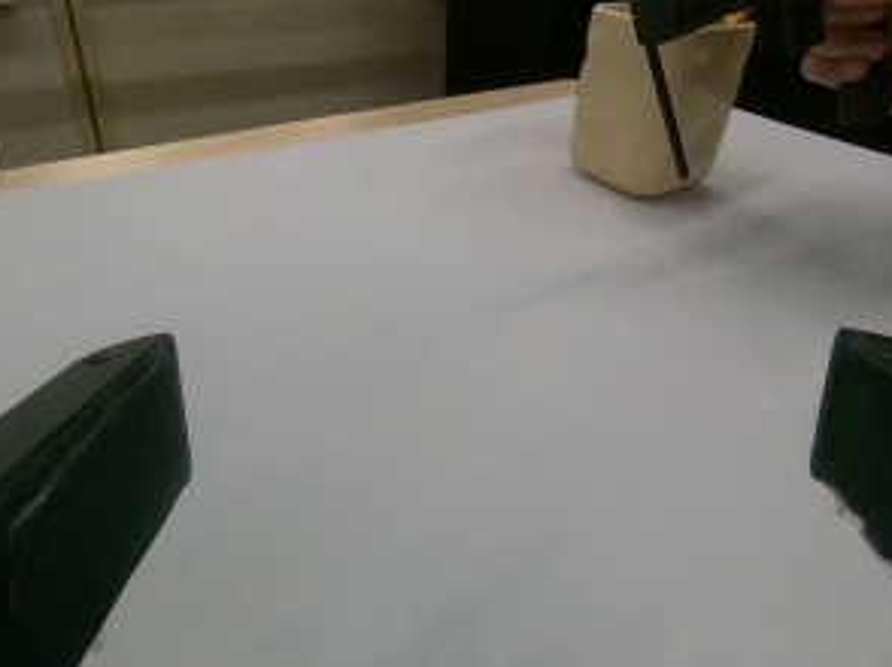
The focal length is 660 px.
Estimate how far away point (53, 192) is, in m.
0.39
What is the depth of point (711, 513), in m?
0.22
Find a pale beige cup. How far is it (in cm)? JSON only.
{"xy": [620, 150], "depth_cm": 42.9}
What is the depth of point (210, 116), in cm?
156.0
